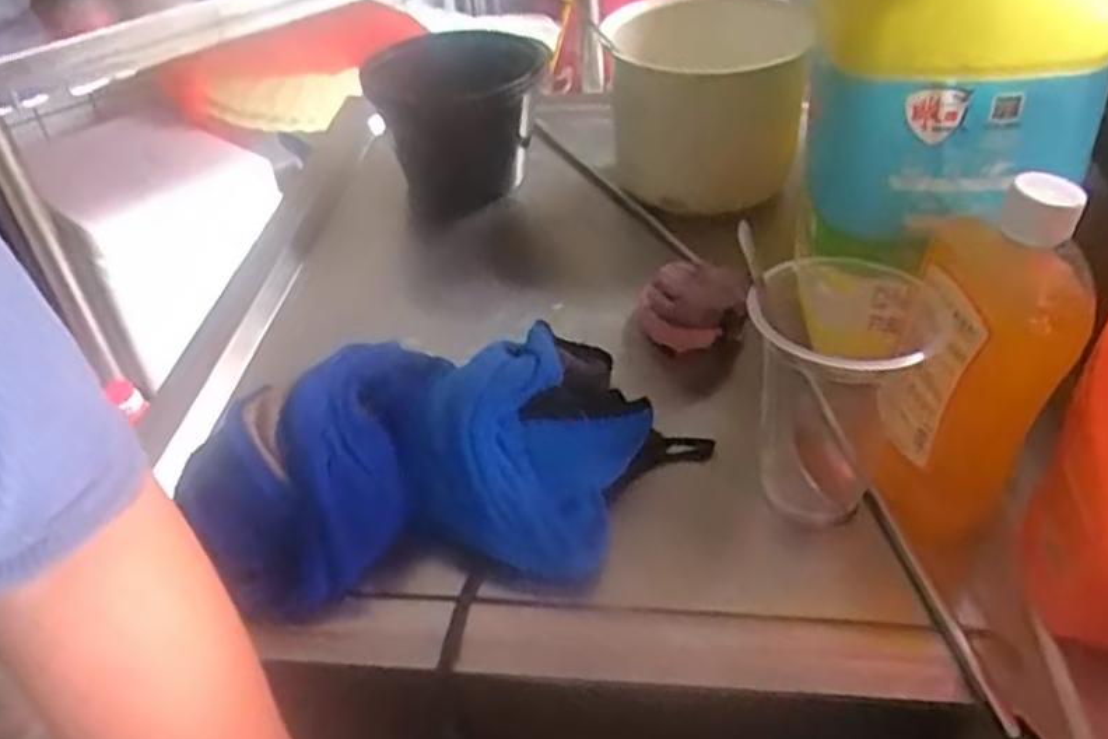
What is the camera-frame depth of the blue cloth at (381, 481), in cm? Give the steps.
Opposite edges: (175, 493), (650, 435)
Actual size across the line of sight: about 24.3 cm
Size in the image = sqrt((650 - 175)^2 + (493 - 435)^2) = 479 px
Focal length: about 920 px
Depth = focal length * actual size / size in the image = 920 * 24.3 / 479 = 46.7 cm
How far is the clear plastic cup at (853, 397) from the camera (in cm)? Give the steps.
Opposite edges: (835, 258), (835, 524)
Actual size across the line of sight: about 13.1 cm
Size in the image = 524 - 258 = 266 px
Depth = focal length * actual size / size in the image = 920 * 13.1 / 266 = 45.3 cm
